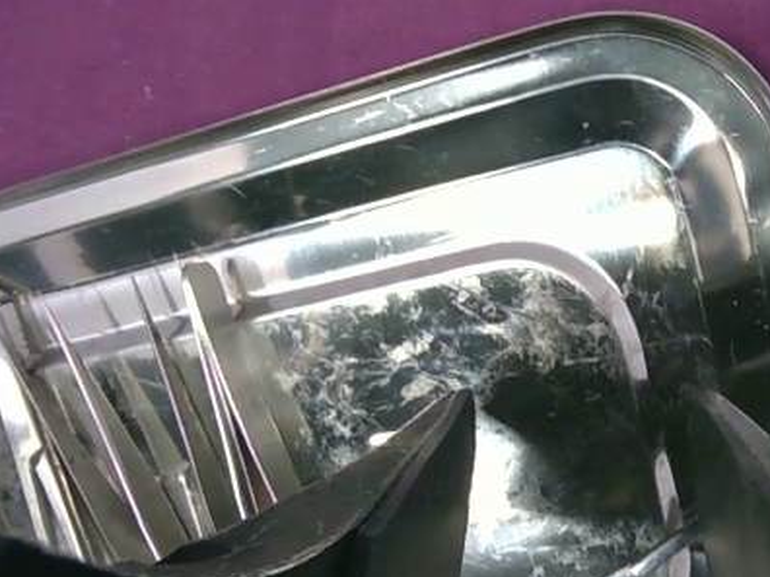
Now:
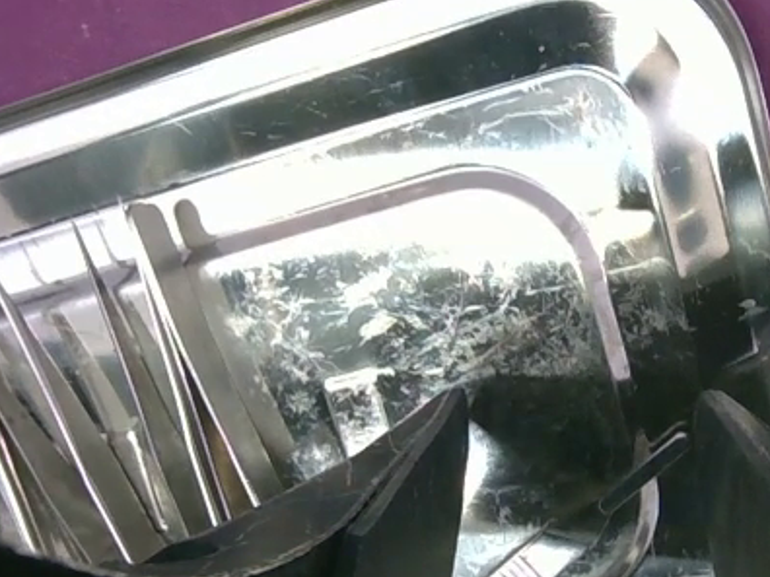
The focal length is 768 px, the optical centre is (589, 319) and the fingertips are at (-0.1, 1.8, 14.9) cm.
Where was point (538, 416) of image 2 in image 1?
[572, 481]
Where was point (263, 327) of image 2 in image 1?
[309, 382]
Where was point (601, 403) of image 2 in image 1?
[635, 472]
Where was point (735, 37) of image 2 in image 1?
out of view
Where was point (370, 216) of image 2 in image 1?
[413, 281]
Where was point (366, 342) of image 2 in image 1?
[407, 403]
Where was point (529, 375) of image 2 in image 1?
[565, 442]
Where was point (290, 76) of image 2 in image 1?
[339, 144]
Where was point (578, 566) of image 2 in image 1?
out of view
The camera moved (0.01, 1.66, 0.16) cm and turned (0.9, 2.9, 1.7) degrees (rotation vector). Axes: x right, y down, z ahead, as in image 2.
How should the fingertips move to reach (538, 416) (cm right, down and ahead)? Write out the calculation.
Match in image 1: (572, 481)
Lens distortion: small
Corrected for the turn = (572, 481) rotated by (-0.9, -2.9, -1.7) degrees = (538, 495)
Disparity in y = 495 - 416 = 79 px
Pixels from centre = 495 - 319 = 176 px
Depth = (focal length * move down - pixels from centre * move ahead) / disparity = (768 * 1.66 - 176 * 0.16) / 79 = (1274.88 - 28.16) / 79 = 1246.72 / 79 = 15.8 cm
Right of the camera = (x - centre x) * depth / focal length = (538 - 589) * 15.8 / 768 = -1.0 cm
Down from the camera = (y - centre y) * depth / focal length = (416 - 319) * 15.8 / 768 = 2.0 cm
Offset = (right, down, depth) - fingertips = (-1.0, 2.0, 15.8) - (-0.1, 1.8, 14.9) = (-0.9, 0.2, 0.9) cm
Would closing now pinch that exact spot? yes
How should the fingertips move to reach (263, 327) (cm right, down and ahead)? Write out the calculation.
Match in image 1: (309, 382)
Lens distortion: small
Corrected for the turn = (309, 382) rotated by (-0.9, -2.9, -1.7) degrees = (266, 405)
Disparity in y = 405 - 327 = 78 px
Pixels from centre = 405 - 319 = 86 px
Depth = (focal length * move down - pixels from centre * move ahead) / disparity = (768 * 1.66 - 86 * 0.16) / 78 = (1274.88 - 13.76) / 78 = 1261.12 / 78 = 16.2 cm
Right of the camera = (x - centre x) * depth / focal length = (263 - 589) * 16.2 / 768 = -6.9 cm
Down from the camera = (y - centre y) * depth / focal length = (327 - 319) * 16.2 / 768 = 0.2 cm
Offset = (right, down, depth) - fingertips = (-6.9, 0.2, 16.2) - (-0.1, 1.8, 14.9) = (-6.8, -1.6, 1.3) cm
Would closing now pinch that exact spot? no
